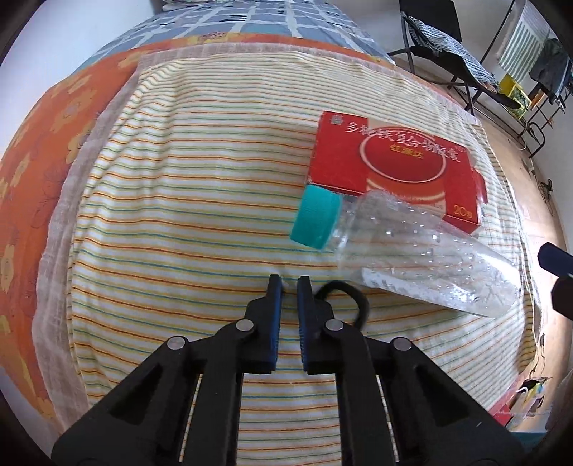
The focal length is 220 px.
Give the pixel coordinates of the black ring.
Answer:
[355, 295]

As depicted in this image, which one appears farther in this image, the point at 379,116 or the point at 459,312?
the point at 379,116

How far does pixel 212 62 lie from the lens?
209mm

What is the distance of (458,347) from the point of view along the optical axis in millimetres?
120

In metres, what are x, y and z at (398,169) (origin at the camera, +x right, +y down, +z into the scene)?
(0.074, -0.038, 0.131)

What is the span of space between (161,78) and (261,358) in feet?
0.95

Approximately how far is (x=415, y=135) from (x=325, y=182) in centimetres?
9.2

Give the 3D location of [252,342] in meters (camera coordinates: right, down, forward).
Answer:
(-0.013, 0.042, 0.072)

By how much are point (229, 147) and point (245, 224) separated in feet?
0.21

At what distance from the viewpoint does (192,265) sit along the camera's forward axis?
12.0 cm

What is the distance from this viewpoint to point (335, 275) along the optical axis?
131mm

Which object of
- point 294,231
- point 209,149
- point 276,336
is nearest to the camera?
point 276,336

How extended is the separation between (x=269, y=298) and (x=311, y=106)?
0.582 feet

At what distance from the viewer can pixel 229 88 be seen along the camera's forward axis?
18.8 centimetres

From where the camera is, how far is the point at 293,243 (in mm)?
134

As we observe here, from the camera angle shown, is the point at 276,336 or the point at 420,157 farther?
the point at 420,157

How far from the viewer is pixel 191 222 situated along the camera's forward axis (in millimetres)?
129

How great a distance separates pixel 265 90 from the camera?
19.2cm

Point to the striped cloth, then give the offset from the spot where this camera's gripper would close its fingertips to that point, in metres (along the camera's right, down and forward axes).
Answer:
[179,215], offset (-0.069, -0.042, -0.001)
